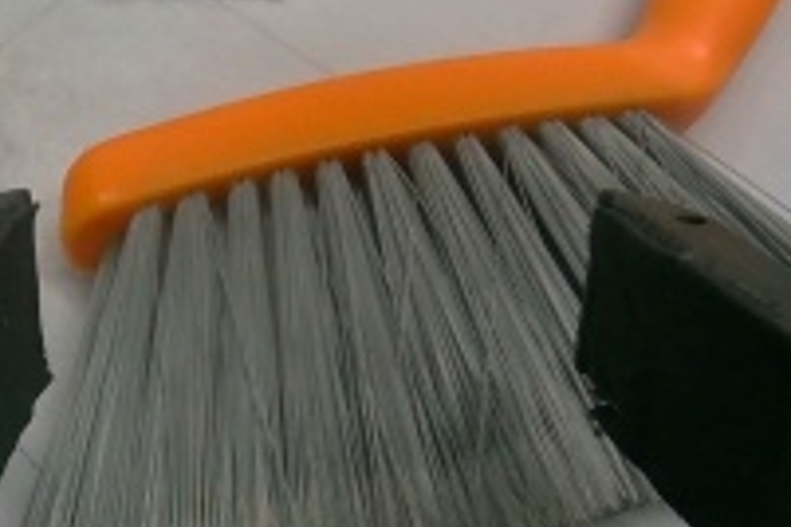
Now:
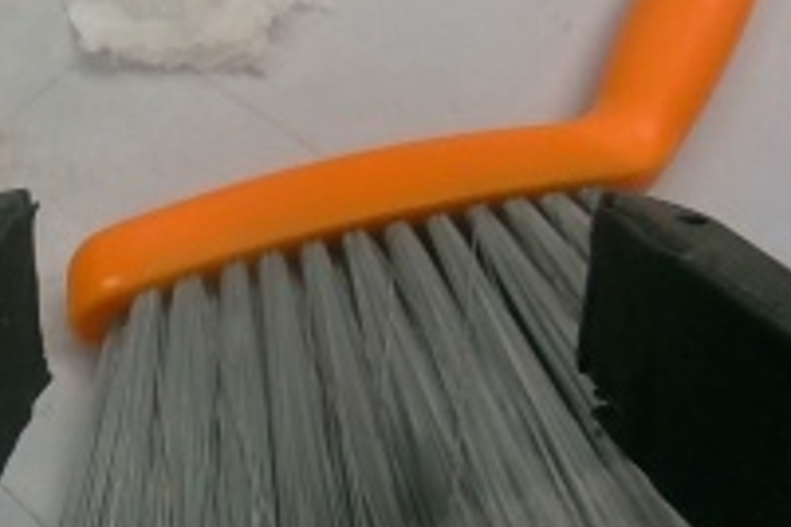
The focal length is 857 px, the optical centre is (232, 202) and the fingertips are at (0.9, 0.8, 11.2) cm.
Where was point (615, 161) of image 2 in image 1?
[662, 83]
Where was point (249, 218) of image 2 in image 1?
[260, 134]
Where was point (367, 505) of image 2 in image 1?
[384, 437]
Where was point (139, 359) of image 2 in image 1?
[136, 282]
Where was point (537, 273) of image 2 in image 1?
[573, 198]
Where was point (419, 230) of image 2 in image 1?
[445, 151]
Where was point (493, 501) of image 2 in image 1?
[524, 438]
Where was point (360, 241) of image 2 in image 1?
[381, 162]
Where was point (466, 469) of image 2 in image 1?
[494, 404]
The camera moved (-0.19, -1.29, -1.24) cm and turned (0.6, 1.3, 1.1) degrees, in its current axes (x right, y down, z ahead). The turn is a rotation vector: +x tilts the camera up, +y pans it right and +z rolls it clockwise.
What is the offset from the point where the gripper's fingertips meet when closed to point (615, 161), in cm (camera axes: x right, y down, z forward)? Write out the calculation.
In image 1: (662, 83)
Lens distortion: small
With the camera's turn undone = (662, 83) rotated by (-0.6, -1.3, -1.1) degrees = (635, 85)
Shift in y = 85 - 161 = -76 px
Pixels from centre = 85 - 202 = -117 px
Depth = (focal length * move down - pixels from centre * move ahead) / shift = (857 * (-1.29) - (-117) * (-1.24)) / (-76) = (-1105.53 - 145.08) / (-76) = -1250.61 / (-76) = 16.5 cm
Right of the camera = (x - centre x) * depth / focal length = (615 - 232) * 16.5 / 857 = 7.4 cm
Down from the camera = (y - centre y) * depth / focal length = (161 - 202) * 16.5 / 857 = -0.8 cm
From the fingertips = (right, down, depth) - fingertips = (7.4, -0.8, 16.5) - (0.9, 0.8, 11.2) = (6.5, -1.6, 5.3) cm
Would closing now pinch that exact spot? no
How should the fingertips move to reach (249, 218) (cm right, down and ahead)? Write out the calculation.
In image 1: (260, 134)
Lens distortion: small
With the camera's turn undone = (260, 134) rotated by (-0.6, -1.3, -1.1) degrees = (239, 143)
Shift in y = 143 - 218 = -75 px
Pixels from centre = 143 - 202 = -59 px
Depth = (focal length * move down - pixels from centre * move ahead) / shift = (857 * (-1.29) - (-59) * (-1.24)) / (-75) = (-1105.53 - 73.16) / (-75) = -1178.69 / (-75) = 15.7 cm
Right of the camera = (x - centre x) * depth / focal length = (249 - 232) * 15.7 / 857 = 0.3 cm
Down from the camera = (y - centre y) * depth / focal length = (218 - 202) * 15.7 / 857 = 0.3 cm
From the fingertips = (right, down, depth) - fingertips = (0.3, 0.3, 15.7) - (0.9, 0.8, 11.2) = (-0.6, -0.5, 4.5) cm
Would closing now pinch that exact spot? no
